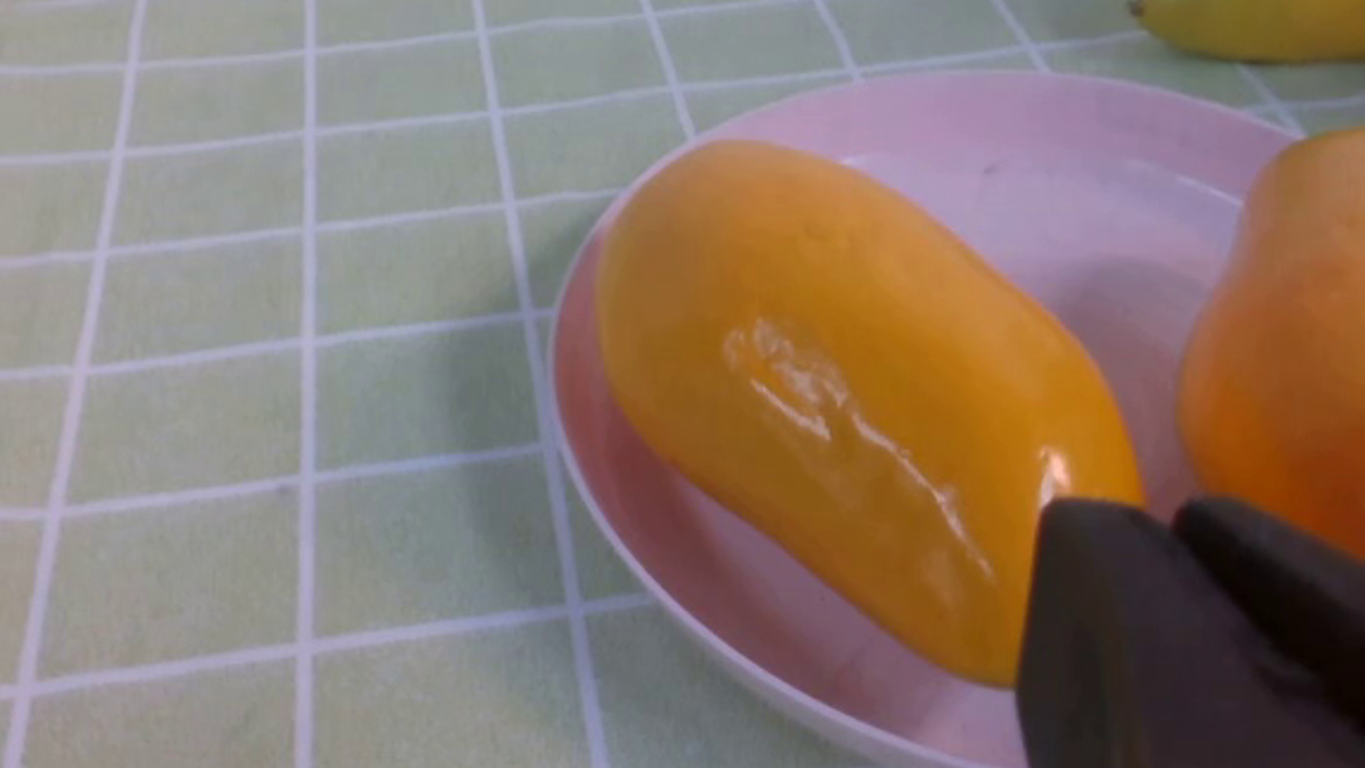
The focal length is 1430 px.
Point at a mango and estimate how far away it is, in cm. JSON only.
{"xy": [812, 348], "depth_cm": 23.3}
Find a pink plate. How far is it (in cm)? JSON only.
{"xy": [1104, 189], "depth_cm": 33.6}
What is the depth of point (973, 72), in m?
0.344
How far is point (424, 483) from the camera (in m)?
0.284
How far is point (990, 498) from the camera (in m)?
0.213
